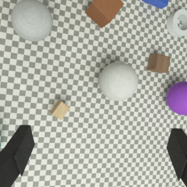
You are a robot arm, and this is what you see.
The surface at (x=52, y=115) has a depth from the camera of 12.6 inches.
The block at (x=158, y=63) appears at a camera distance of 13.8 inches.
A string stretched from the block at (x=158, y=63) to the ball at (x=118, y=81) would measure 4.3 inches.
